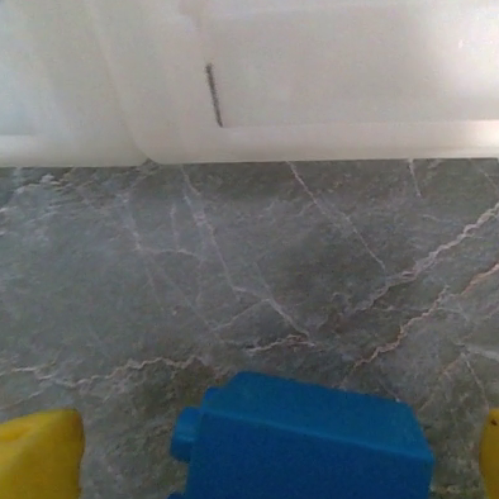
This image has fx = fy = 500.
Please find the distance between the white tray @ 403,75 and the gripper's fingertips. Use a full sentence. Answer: The white tray @ 403,75 is located 6.6 cm from the end effector's fingertips.
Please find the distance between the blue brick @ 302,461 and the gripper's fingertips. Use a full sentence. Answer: The blue brick @ 302,461 is located 1.5 cm from the end effector's fingertips.
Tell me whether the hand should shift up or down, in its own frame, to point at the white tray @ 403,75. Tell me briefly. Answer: It's up.
